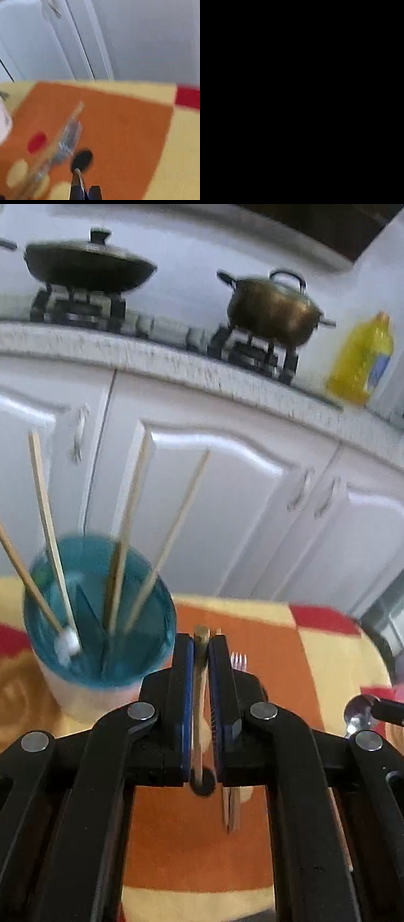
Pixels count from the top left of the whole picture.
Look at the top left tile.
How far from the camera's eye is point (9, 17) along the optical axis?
69.5 cm

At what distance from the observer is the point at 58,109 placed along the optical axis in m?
0.337

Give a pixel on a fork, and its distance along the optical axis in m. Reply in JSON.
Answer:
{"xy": [66, 140], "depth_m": 0.279}

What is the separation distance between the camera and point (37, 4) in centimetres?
61.4

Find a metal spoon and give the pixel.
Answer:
[78,177]

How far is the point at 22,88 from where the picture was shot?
1.358 ft

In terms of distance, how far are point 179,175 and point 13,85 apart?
1.207ft

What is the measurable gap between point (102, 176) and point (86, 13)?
488mm

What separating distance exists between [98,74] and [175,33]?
0.314 m

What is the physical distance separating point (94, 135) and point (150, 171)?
0.090 meters

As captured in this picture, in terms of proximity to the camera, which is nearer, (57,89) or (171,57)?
(57,89)

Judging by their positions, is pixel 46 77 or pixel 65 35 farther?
pixel 46 77

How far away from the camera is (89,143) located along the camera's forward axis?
10.74 inches

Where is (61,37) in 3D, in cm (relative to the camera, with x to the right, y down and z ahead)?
(-12.3, -21.1, 68.7)

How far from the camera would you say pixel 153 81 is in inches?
26.40

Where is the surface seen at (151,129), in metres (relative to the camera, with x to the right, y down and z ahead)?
(0.066, 0.035, 0.266)

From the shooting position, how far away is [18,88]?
0.420m

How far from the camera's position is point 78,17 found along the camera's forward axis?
0.605 m

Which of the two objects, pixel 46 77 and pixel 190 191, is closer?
pixel 190 191
